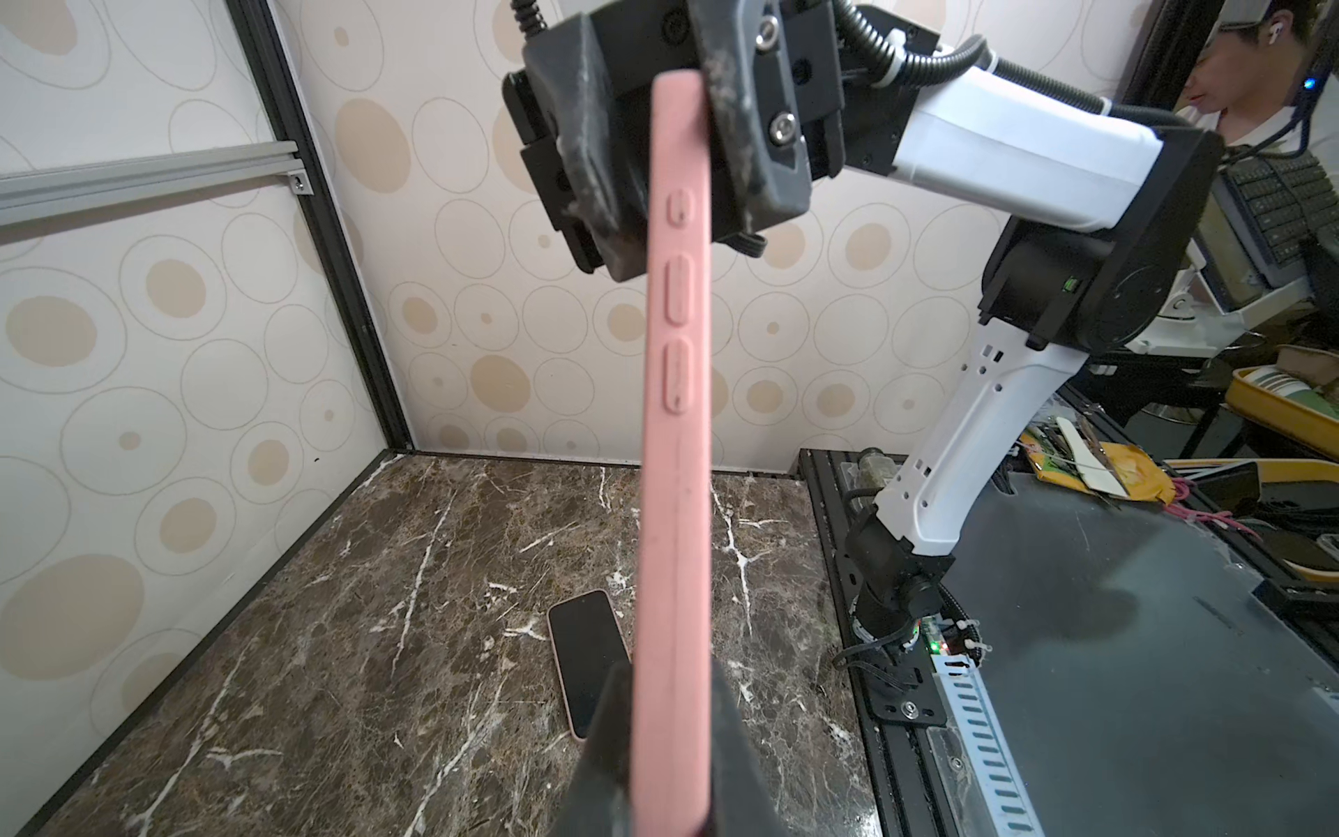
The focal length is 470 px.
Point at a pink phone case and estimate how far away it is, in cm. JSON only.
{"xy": [671, 652], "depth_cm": 6.5}
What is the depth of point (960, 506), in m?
0.408
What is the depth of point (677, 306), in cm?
7.6
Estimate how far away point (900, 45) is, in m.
0.211
